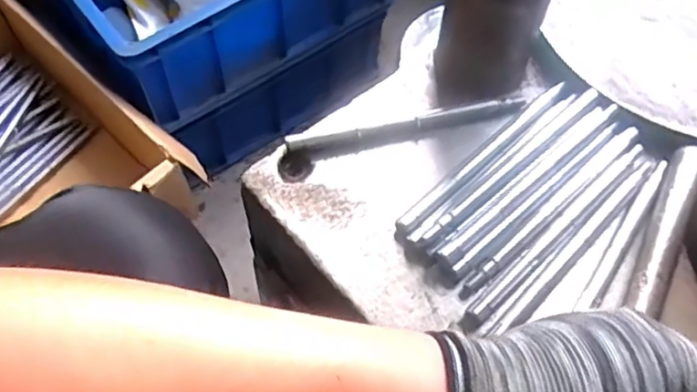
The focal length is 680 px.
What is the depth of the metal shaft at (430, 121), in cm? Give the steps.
Edge pixels: (285, 145), (526, 104)
Physical size ≈ 16.3 cm
Size in the image = √((526 − 285)² + (145 − 104)²) = 244 px
Distance = focal length × physical size / size in the image = 680 × 16.3 / 244 = 45.4 cm
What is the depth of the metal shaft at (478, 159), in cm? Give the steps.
Edge pixels: (397, 234), (564, 84)
Physical size ≈ 14.4 cm
Size in the image = √((564 − 397)² + (234 − 84)²) = 224 px
Distance = focal length × physical size / size in the image = 680 × 14.4 / 224 = 43.7 cm
